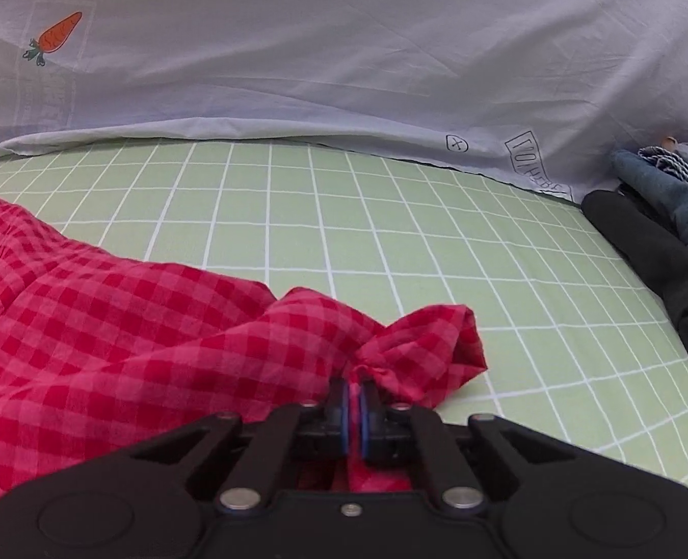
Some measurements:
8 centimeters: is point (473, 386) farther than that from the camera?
yes
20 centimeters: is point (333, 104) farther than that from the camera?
yes
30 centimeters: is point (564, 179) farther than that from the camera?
yes
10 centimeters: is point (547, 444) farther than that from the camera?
no
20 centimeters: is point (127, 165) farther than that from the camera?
yes
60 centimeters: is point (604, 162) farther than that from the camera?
no
